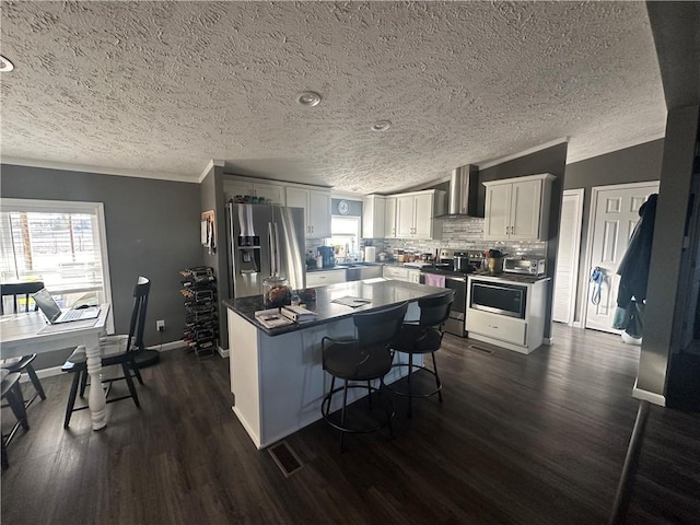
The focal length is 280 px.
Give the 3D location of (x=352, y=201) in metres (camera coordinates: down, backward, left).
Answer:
(-1.22, -5.68, -0.06)

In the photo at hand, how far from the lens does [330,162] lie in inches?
142

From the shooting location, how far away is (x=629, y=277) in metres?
2.66

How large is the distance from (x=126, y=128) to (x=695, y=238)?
15.3 ft

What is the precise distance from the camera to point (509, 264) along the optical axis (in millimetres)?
4129

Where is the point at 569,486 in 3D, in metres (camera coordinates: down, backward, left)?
(1.33, -1.67, -1.30)

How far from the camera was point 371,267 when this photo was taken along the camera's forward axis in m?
5.41

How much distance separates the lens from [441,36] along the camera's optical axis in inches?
63.0

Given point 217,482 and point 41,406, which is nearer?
point 217,482

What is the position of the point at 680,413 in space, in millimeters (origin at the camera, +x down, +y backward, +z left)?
(1205, -2240, -2633)

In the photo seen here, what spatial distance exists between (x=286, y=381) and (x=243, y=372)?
1.17ft

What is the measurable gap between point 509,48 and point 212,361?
3.93 metres

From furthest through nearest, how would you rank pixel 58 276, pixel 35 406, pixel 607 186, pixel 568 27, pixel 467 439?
pixel 607 186
pixel 58 276
pixel 35 406
pixel 467 439
pixel 568 27

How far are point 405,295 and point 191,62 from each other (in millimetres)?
2210

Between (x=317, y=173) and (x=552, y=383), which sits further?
(x=317, y=173)

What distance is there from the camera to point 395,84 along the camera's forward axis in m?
2.03

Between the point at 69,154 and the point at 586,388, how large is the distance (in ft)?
17.9

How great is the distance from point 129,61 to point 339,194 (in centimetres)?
400

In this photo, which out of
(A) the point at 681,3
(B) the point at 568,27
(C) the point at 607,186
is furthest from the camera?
(C) the point at 607,186

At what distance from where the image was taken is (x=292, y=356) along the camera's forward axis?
2080mm

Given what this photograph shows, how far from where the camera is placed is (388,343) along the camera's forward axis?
219 centimetres

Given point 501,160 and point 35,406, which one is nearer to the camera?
point 35,406

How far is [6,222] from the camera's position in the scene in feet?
8.96
